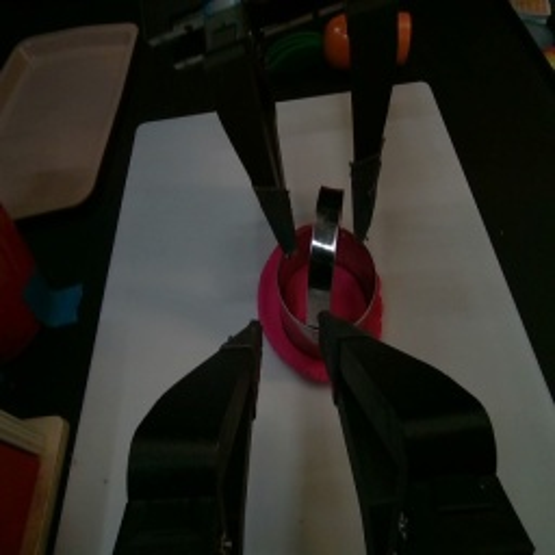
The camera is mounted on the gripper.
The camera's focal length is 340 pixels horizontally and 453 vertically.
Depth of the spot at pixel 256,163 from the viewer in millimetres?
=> roughly 157 millimeters
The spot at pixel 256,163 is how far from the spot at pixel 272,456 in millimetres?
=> roughly 110 millimeters
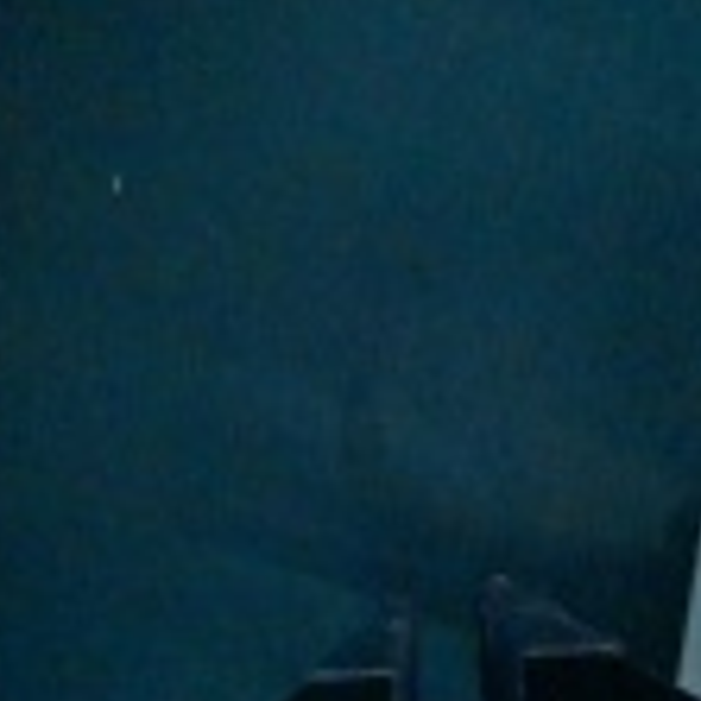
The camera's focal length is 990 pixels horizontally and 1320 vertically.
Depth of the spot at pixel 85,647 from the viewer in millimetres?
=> roughly 226 millimeters
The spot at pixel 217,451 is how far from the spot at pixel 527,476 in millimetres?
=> roughly 69 millimeters
